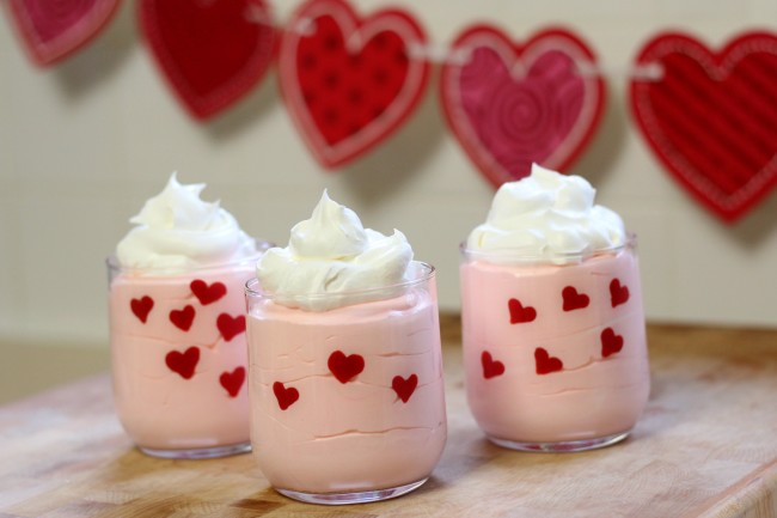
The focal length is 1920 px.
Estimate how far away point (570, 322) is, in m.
0.822
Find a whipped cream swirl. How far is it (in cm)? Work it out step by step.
Position in the image: (334, 262)
Endpoints: (256, 272), (411, 251)
Apparent span = √((411 − 256)² + (272 − 251)²) = 156 px
True span ≈ 6.3 cm
Distance from the camera = focal length × true span / apparent span = 1920 × 6.3 / 156 = 77.5 cm
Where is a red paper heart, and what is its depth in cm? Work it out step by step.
Position in the image: (521, 99)
Endpoints: (440, 91), (603, 108)
Apparent span = √((603 − 440)² + (108 − 91)²) = 164 px
True span ≈ 9.9 cm
Distance from the camera = focal length × true span / apparent span = 1920 × 9.9 / 164 = 115.9 cm
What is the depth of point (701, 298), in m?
1.148
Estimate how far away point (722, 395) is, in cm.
91.6
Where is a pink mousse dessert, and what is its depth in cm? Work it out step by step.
Position in the image: (344, 363)
Endpoints: (325, 193), (352, 501)
Apparent span = √((352 − 325)² + (501 − 193)²) = 309 px
True span ≈ 12.4 cm
Distance from the camera = focal length × true span / apparent span = 1920 × 12.4 / 309 = 77.0 cm
